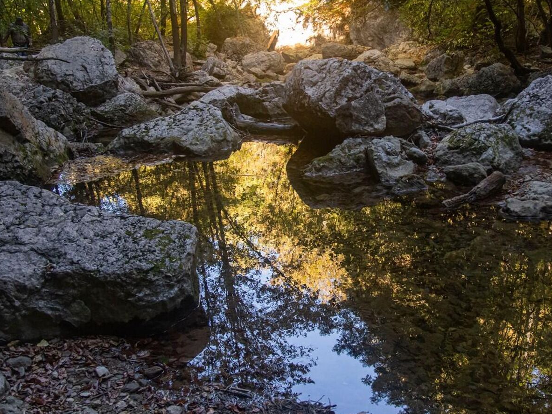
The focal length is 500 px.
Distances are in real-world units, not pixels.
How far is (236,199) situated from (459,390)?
198 inches

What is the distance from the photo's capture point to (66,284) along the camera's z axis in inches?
160

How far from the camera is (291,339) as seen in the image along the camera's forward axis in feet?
13.8

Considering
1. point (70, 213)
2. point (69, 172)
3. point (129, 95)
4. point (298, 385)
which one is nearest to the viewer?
point (298, 385)

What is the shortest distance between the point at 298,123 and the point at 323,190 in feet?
15.1

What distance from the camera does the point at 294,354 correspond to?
13.1 feet

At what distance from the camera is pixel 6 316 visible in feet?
12.9

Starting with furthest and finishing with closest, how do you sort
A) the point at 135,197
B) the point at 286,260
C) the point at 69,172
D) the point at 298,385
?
the point at 69,172 > the point at 135,197 > the point at 286,260 > the point at 298,385

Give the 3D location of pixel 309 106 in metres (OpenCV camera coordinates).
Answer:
(0.74, -2.18, 10.78)

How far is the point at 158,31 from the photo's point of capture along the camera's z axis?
16.2m

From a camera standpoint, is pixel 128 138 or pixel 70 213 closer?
pixel 70 213

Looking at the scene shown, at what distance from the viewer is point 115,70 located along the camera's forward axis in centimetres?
1293

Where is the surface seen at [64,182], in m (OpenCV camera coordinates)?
(-3.44, -0.42, 8.70)

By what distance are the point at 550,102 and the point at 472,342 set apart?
6.52 m

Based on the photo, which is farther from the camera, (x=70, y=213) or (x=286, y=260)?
(x=286, y=260)

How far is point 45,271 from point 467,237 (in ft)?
14.3

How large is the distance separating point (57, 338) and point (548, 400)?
3.56m

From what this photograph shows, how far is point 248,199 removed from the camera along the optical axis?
7.82 metres

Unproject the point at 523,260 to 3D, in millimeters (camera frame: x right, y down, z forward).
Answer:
(2623, 568, 5082)

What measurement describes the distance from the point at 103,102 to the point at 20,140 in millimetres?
4436

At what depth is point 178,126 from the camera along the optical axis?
429 inches

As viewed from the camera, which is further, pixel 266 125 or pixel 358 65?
pixel 266 125

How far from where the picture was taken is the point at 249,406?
3.38m
